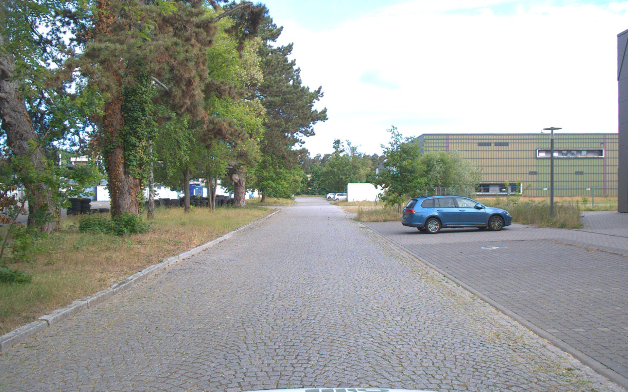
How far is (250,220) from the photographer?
1156 inches

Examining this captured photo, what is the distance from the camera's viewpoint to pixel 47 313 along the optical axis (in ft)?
22.4

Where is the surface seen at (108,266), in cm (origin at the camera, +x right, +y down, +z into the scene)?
(-422, 141, 1059)

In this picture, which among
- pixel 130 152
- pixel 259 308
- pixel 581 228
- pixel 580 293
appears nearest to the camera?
pixel 259 308

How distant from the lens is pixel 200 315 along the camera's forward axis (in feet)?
22.5

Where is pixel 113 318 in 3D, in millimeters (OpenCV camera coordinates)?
(-2668, 1560, 6861)

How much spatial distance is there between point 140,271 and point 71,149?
548 inches

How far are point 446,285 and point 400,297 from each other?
6.12ft

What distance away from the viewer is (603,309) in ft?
24.6

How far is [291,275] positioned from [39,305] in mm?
4586

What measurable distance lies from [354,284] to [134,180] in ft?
30.5

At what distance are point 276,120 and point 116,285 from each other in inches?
1150

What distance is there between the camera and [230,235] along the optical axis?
20640 millimetres

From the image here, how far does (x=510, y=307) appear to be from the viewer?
25.6 feet

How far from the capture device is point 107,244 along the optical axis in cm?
1246

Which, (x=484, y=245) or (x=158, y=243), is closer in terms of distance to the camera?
(x=158, y=243)

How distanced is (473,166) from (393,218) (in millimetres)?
42826

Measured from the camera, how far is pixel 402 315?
6.91 meters

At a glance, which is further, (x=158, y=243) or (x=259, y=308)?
(x=158, y=243)

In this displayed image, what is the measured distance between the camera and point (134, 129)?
51.9ft

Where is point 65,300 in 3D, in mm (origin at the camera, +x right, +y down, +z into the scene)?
(-3570, 1440, 7429)

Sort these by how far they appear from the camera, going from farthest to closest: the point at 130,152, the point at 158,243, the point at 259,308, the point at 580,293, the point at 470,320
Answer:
the point at 130,152 > the point at 158,243 > the point at 580,293 > the point at 259,308 > the point at 470,320

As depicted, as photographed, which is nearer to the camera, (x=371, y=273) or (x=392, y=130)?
(x=371, y=273)
